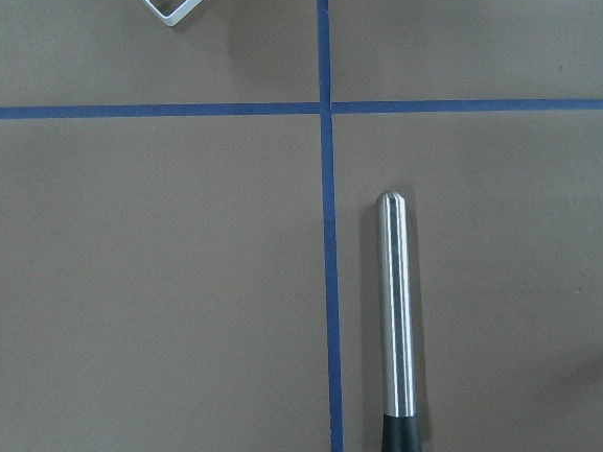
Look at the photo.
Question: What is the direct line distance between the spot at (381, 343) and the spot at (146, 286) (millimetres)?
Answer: Roughly 193 millimetres in a straight line.

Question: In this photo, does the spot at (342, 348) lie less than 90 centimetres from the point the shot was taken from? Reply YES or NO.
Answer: YES.

